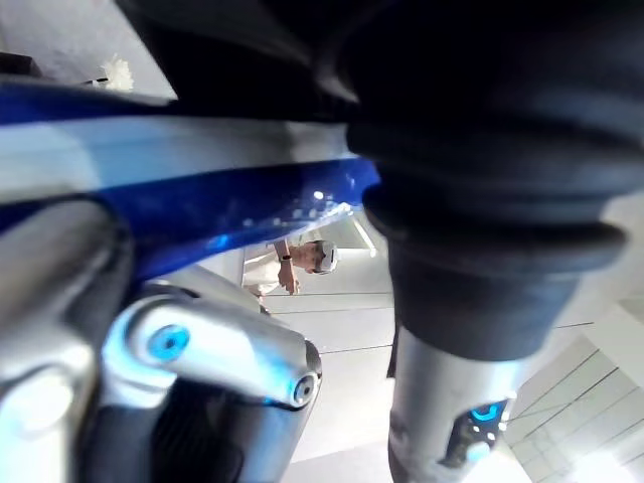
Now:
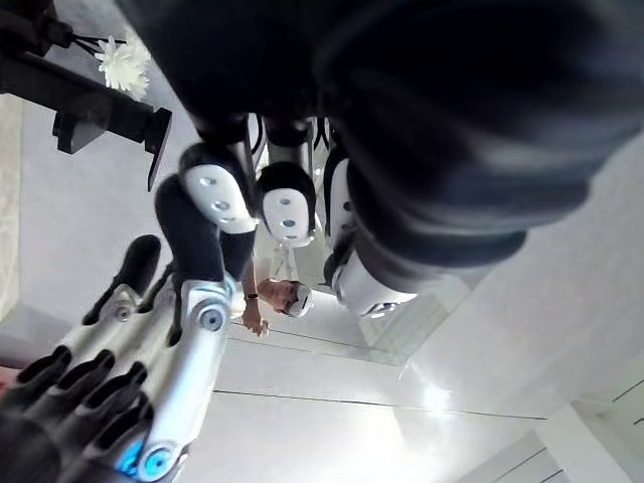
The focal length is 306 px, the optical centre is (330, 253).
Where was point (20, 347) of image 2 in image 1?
hidden
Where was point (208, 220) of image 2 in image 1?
moved
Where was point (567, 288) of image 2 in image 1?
hidden
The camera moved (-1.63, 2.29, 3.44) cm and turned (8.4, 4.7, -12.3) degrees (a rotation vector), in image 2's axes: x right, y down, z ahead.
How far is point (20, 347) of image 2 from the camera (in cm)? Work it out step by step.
Same point in image 1: hidden, so can't triangulate
Depth by eye ≈ 59.0 cm
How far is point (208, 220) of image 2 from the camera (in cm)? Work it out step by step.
Same point in image 1: it moved, so can't triangulate
Depth by eye ≈ 11.3 cm
